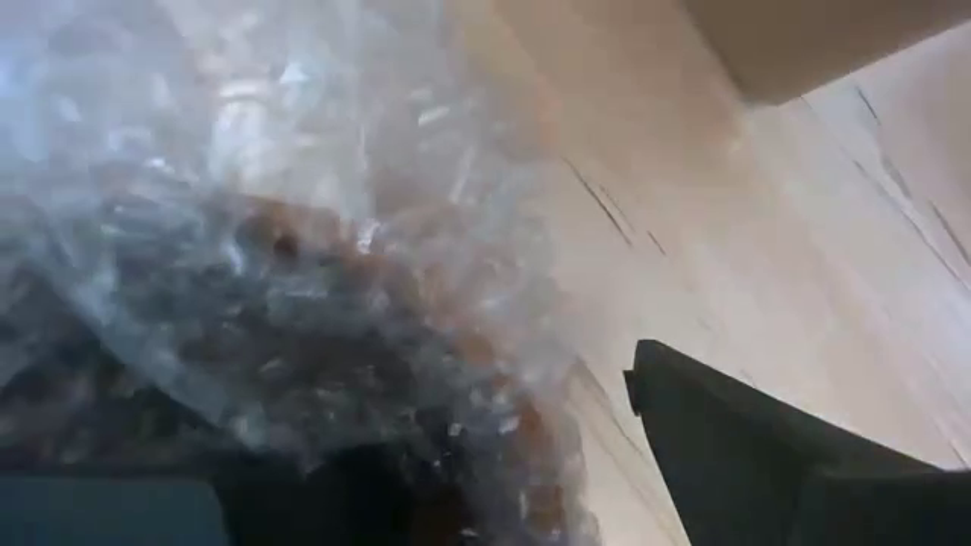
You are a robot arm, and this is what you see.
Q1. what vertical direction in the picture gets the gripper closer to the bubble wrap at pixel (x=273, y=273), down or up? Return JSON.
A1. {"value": "up"}

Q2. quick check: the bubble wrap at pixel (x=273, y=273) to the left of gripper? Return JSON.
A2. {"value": true}

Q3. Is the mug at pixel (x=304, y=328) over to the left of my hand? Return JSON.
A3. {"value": true}

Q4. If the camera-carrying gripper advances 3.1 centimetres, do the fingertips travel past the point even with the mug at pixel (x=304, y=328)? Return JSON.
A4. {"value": true}

